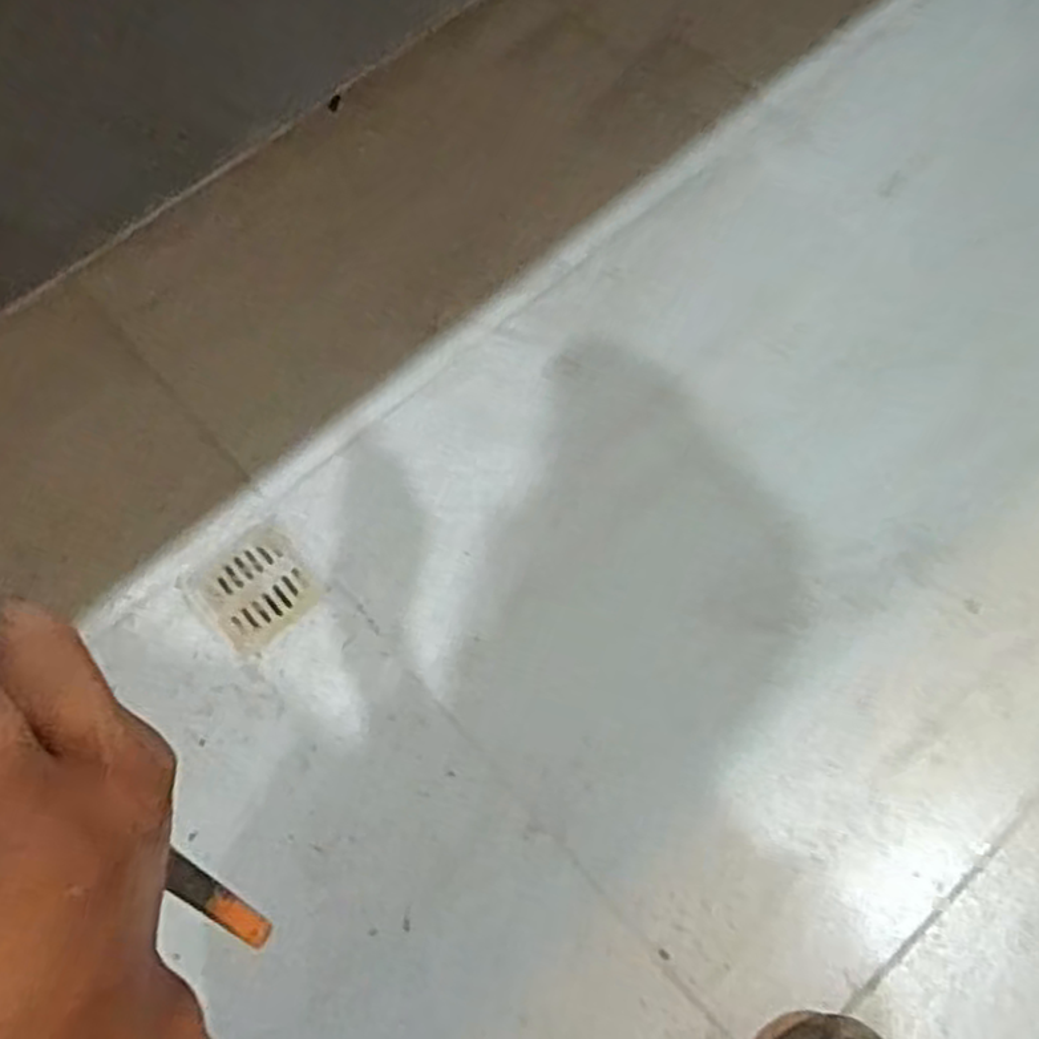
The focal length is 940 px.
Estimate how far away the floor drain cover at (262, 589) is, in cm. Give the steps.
Edges: (211, 623), (297, 554)
Actual span ≈ 9.5 cm
Apparent span = √((297 − 211)² + (623 − 554)²) = 110 px
Distance = focal length × actual span / apparent span = 940 × 9.5 / 110 = 81.2 cm
